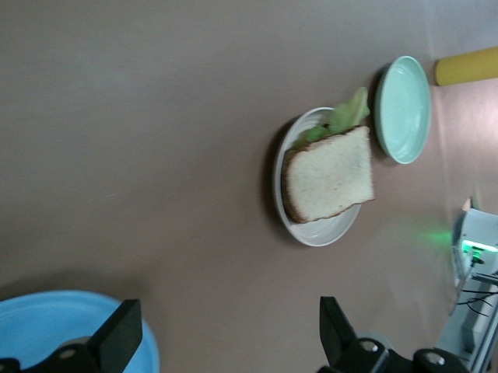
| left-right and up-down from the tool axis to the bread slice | right 0.109 meters, up 0.062 meters |
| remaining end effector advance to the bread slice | 0.232 meters |
